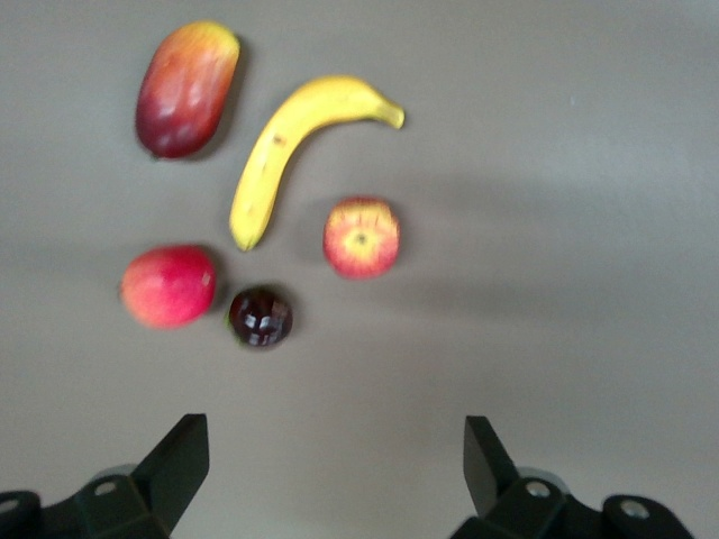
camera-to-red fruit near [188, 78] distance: 0.344m.
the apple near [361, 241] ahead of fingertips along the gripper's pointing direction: 0.205m.
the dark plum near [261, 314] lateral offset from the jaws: 0.081m to the left.
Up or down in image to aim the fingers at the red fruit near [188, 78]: Up.
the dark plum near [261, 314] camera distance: 0.390m.
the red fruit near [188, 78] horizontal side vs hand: Left.
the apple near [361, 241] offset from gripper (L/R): 0.008m to the right.
